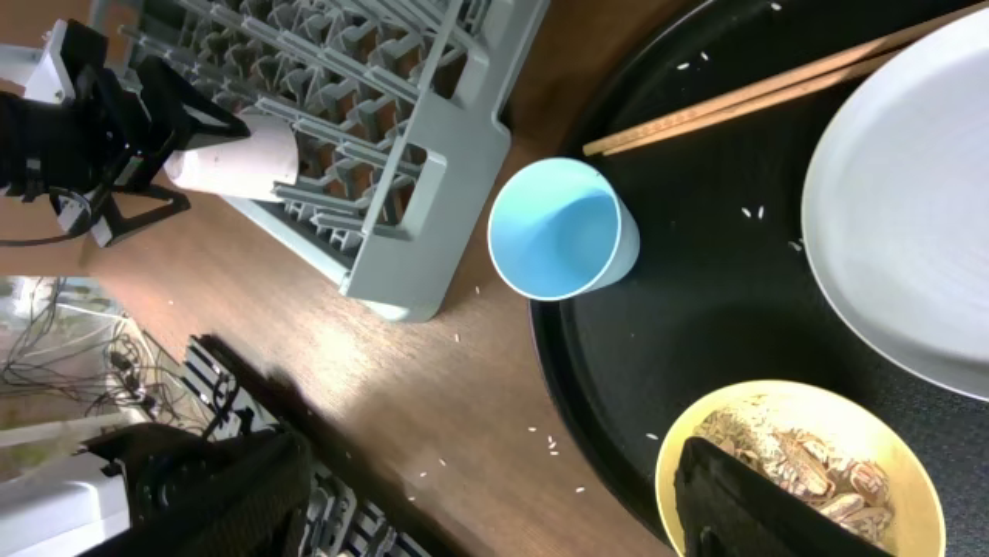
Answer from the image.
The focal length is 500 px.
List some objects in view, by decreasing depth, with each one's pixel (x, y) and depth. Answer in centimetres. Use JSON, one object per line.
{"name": "gray dish rack", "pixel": [393, 107], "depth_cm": 43.7}
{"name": "light blue cup", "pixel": [560, 229], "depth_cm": 32.8}
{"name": "black round tray", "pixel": [719, 293], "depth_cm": 30.5}
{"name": "wooden chopstick", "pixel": [866, 67], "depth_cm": 27.0}
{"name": "white plate", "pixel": [895, 212], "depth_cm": 26.1}
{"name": "yellow bowl", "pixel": [917, 528], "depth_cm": 22.8}

